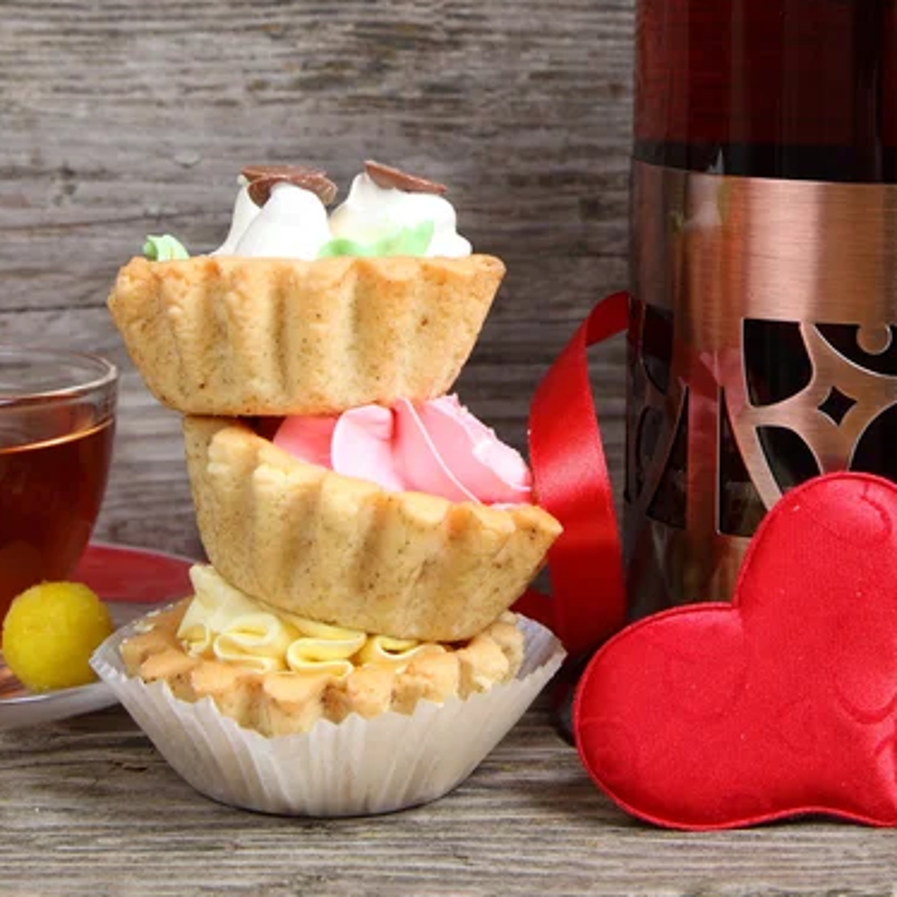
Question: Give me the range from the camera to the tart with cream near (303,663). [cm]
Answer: approx. 51.4 cm

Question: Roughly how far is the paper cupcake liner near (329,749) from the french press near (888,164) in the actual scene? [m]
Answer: approx. 0.144 m

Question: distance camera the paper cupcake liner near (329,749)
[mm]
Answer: approx. 511 mm

